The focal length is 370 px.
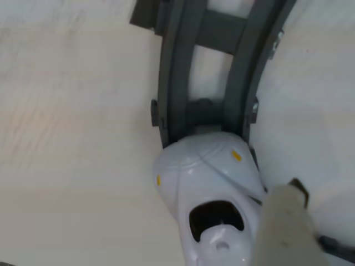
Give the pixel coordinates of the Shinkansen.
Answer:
[211, 194]

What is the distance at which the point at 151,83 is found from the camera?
0.15m
